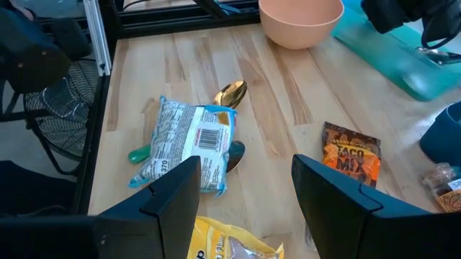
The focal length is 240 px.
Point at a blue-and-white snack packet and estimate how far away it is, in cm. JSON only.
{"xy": [186, 140], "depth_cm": 26.8}
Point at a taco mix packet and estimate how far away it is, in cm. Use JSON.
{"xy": [348, 150], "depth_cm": 30.6}
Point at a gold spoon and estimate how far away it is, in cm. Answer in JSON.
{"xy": [230, 93], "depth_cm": 35.5}
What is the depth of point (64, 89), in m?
0.939
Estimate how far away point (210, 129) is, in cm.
28.7
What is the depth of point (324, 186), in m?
0.077
